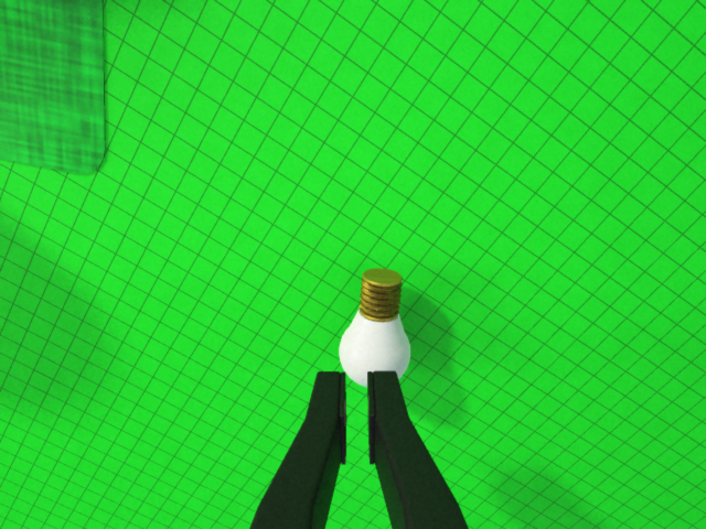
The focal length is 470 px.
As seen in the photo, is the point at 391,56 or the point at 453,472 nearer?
the point at 391,56

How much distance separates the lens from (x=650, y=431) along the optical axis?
0.236 meters

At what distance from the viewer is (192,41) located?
0.175 m

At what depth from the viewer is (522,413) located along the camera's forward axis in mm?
235

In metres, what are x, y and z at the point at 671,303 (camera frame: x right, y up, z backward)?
(0.140, -0.017, -0.209)

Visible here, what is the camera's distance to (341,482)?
0.843ft

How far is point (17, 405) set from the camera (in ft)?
0.803

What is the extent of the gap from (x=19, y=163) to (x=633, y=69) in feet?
0.798

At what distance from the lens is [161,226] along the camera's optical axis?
0.204 m

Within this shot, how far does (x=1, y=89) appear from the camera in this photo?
0.184 m

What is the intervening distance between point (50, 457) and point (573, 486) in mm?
282

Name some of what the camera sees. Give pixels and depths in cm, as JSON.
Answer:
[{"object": "bulb", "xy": [376, 328], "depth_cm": 19.1}]

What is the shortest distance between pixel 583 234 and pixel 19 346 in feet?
0.872

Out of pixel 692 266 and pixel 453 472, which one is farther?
pixel 453 472

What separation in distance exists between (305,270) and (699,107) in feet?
0.545

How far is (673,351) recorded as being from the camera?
0.218 meters

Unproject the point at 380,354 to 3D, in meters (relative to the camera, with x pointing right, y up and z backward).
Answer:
(0.011, -0.036, -0.191)
